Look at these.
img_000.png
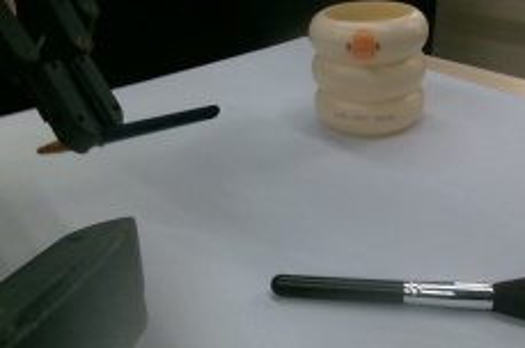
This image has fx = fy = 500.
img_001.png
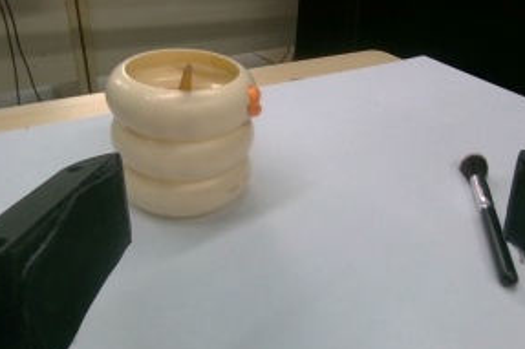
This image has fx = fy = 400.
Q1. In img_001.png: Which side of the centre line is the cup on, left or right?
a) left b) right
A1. a

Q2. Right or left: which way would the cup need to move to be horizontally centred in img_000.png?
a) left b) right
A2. a

